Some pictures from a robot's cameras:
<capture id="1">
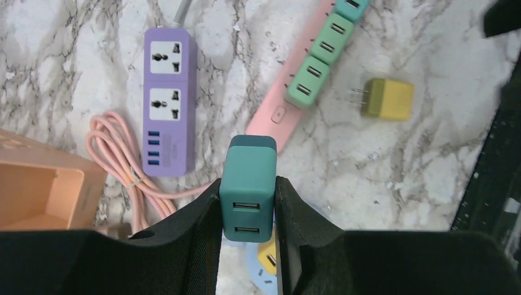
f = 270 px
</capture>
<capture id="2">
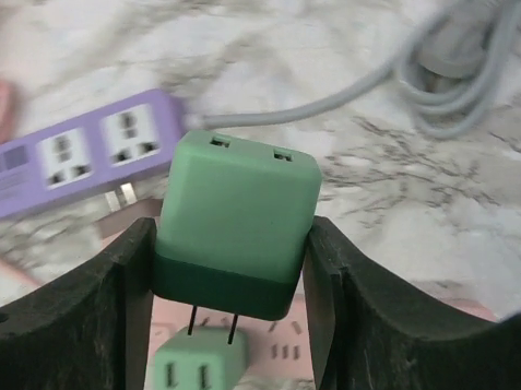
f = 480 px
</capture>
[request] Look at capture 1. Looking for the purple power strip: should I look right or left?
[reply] left
